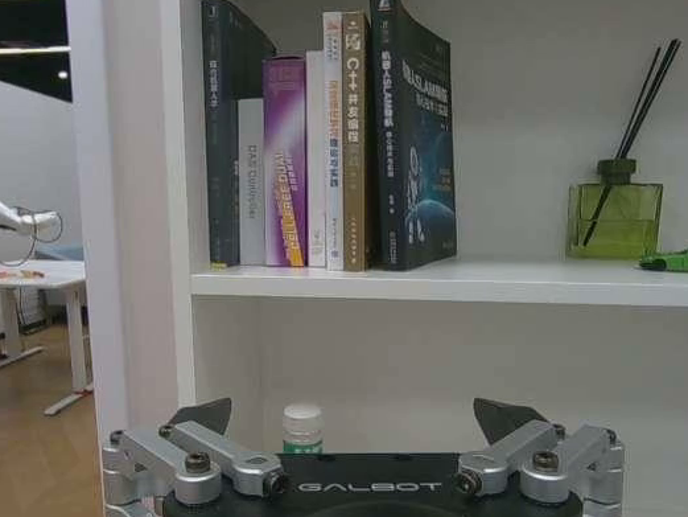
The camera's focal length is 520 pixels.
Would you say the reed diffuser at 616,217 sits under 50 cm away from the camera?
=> no
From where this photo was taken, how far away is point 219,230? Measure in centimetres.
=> Around 51.9 cm.
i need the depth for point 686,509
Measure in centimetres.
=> Roughly 67.9 cm from the viewpoint.
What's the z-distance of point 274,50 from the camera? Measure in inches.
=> Depth: 23.6 in.
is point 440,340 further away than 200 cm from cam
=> no
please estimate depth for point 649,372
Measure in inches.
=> It's about 26.3 in away.
